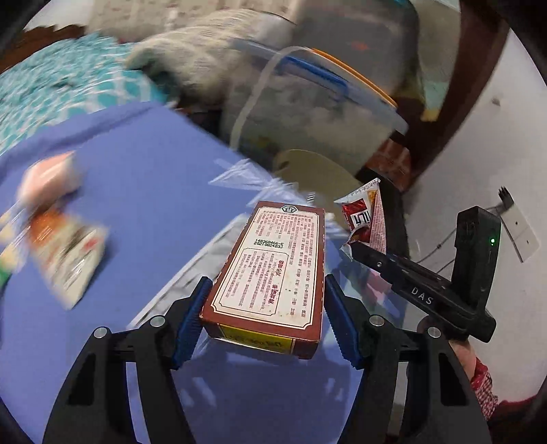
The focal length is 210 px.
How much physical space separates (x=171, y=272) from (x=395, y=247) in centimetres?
77.7

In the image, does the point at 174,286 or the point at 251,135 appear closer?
the point at 174,286

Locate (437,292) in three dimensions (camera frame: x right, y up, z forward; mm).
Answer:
(140, -52, 125)

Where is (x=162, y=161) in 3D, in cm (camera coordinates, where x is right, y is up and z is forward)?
(-15.1, 9.7, 26.2)

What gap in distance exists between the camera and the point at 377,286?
0.244 m

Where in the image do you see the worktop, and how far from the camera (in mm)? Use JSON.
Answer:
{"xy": [143, 164], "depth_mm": 247}

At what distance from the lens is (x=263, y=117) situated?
1.532 feet

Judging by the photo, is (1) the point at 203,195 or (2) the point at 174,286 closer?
(2) the point at 174,286

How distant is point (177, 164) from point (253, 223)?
0.190 m

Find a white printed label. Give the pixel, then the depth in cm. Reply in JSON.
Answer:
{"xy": [273, 266], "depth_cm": 11.6}

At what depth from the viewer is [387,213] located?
78.4 cm

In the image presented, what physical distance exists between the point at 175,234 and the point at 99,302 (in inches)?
4.10

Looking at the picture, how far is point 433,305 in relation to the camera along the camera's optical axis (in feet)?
0.423

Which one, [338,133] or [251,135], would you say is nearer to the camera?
[338,133]

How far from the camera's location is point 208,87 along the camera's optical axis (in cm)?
43.6

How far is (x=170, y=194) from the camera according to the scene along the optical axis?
0.754 feet

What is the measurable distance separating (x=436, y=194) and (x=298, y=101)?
2.895 feet

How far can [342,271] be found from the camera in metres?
0.241

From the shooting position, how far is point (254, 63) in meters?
0.368
